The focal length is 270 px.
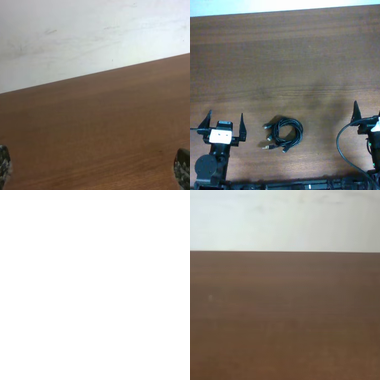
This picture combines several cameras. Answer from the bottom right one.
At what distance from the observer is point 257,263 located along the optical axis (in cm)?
57.4

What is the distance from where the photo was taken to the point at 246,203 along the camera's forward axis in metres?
0.580

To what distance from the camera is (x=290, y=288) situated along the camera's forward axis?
0.483 meters

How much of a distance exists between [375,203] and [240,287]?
1.091 ft

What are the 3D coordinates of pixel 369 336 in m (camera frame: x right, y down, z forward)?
(0.118, 0.071, 0.368)

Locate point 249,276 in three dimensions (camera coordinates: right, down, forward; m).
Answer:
(-0.066, -0.015, 0.524)

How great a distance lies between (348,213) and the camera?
57.7 centimetres

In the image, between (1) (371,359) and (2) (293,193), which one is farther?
(2) (293,193)

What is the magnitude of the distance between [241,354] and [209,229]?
0.356 metres

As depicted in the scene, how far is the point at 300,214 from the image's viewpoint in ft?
1.916

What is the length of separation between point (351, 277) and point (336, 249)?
0.124m

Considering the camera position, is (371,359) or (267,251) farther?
(267,251)

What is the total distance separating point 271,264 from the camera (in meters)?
0.569

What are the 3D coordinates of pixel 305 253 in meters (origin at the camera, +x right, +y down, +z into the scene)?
(0.048, -0.071, 0.614)

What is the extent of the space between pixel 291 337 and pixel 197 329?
13.4cm

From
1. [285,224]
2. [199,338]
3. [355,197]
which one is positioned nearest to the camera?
[199,338]

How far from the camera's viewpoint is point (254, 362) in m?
0.334

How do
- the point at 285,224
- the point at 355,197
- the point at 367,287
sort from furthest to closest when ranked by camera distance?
the point at 285,224
the point at 355,197
the point at 367,287

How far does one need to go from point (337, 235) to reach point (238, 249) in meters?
0.227

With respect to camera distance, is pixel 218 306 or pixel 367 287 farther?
pixel 367 287

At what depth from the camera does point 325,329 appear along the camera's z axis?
0.384 metres

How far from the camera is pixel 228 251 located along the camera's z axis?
2.062 feet

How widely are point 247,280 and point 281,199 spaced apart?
191mm
